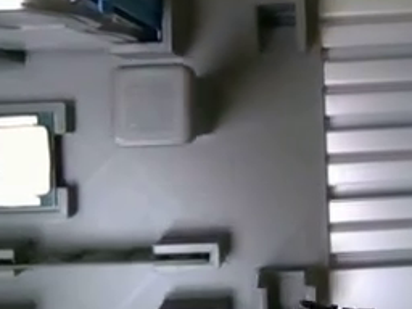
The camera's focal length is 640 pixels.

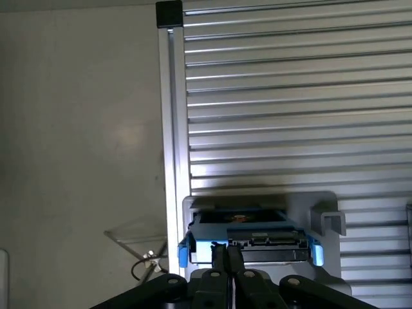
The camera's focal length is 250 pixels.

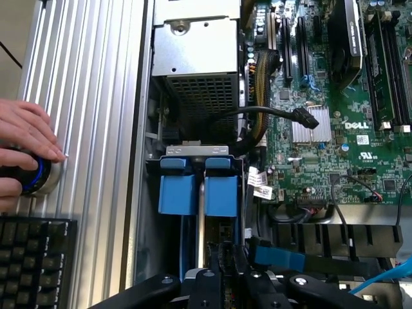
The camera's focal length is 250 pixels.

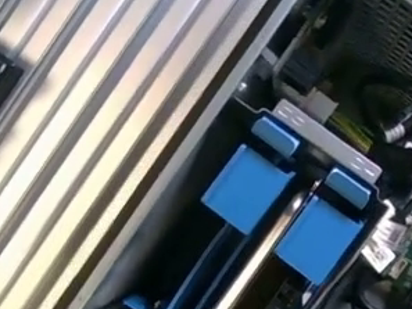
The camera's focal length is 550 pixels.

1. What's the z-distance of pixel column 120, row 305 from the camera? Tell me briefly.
About 24.5 cm.
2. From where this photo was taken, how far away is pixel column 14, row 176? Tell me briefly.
The depth is 38.1 cm.
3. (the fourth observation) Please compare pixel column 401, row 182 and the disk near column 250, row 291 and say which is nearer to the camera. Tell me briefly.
That would be the disk near column 250, row 291.
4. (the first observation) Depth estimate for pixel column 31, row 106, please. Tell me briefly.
It's about 36.3 cm away.
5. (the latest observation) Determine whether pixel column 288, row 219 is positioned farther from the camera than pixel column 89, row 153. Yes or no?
No.
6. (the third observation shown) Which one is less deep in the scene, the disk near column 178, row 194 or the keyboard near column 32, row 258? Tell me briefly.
It's the disk.
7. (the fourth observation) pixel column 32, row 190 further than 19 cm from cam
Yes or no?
Yes.
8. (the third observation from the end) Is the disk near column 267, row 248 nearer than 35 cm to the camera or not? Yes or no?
Yes.
